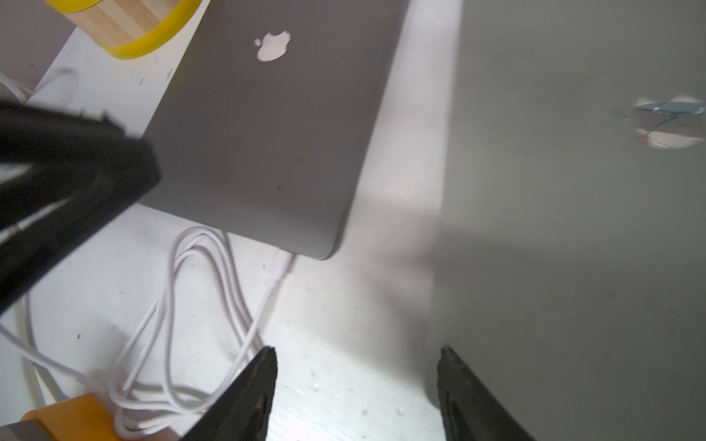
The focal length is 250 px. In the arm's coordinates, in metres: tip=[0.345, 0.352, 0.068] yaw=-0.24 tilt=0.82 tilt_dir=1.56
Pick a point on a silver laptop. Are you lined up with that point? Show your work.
Silver laptop: at (258, 132)
Going straight down, the gripper lands at: (376, 342)
Gap right in the picture ≈ -0.087 m
Gap up in the picture ≈ 0.138 m
Picture right, in the arm's axes = (cos(yaw), sin(yaw)) = (cos(-0.24), sin(-0.24)) = (0.971, -0.238)
Picture up, in the arm's axes = (-sin(yaw), cos(yaw)) = (0.238, 0.971)
Move = gap right × picture right + gap up × picture up = -0.087 × (0.971, -0.238) + 0.138 × (0.238, 0.971) = (-0.052, 0.155) m
Goal = tip + move = (0.345, 0.352) + (-0.052, 0.155) = (0.293, 0.507) m
Distance to move = √((-0.052)² + 0.155²) = 0.163 m
Lined up (within 0.02 m)? 0.163 ≥ 0.02, so no
